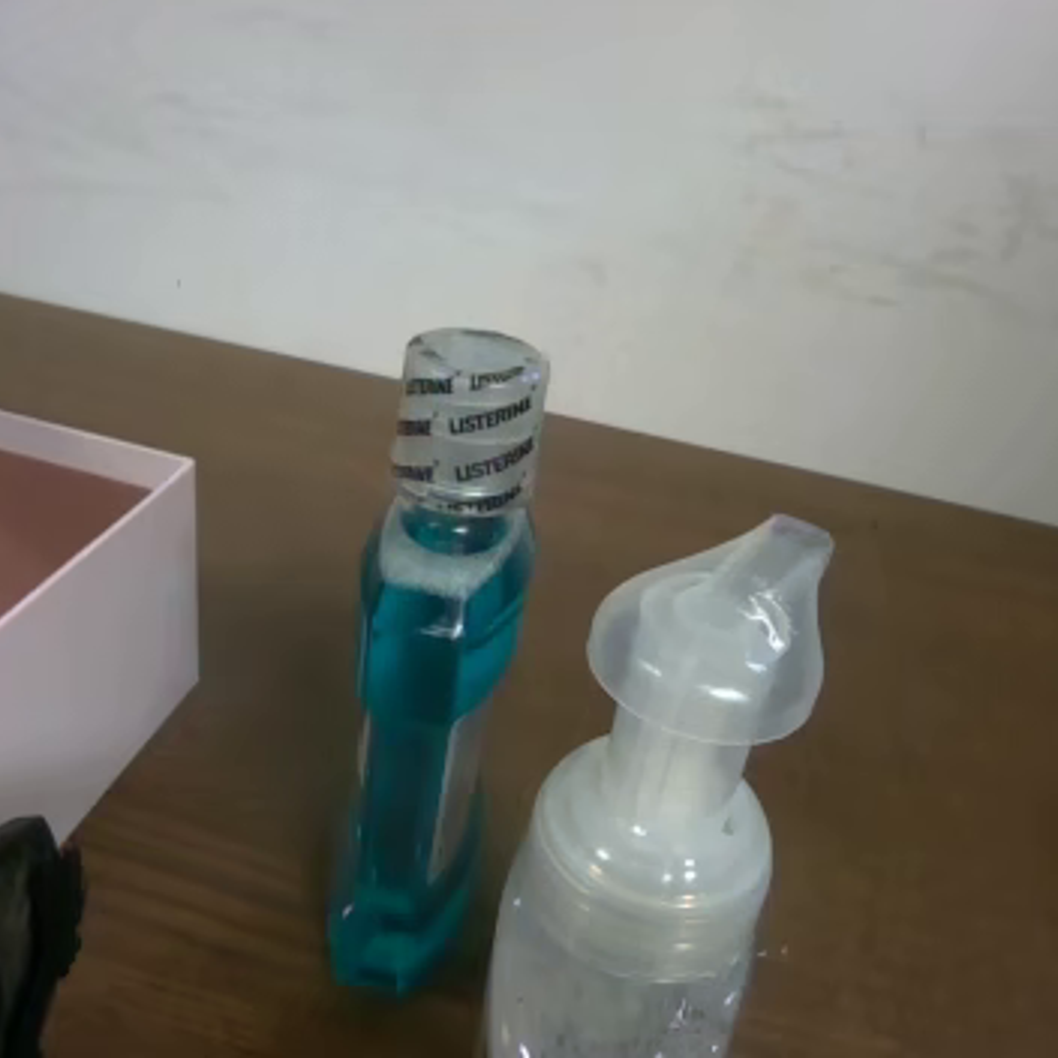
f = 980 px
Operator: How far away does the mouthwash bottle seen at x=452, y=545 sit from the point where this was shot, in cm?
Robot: 21.0 cm.
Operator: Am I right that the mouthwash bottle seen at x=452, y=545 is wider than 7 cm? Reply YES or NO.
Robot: NO.
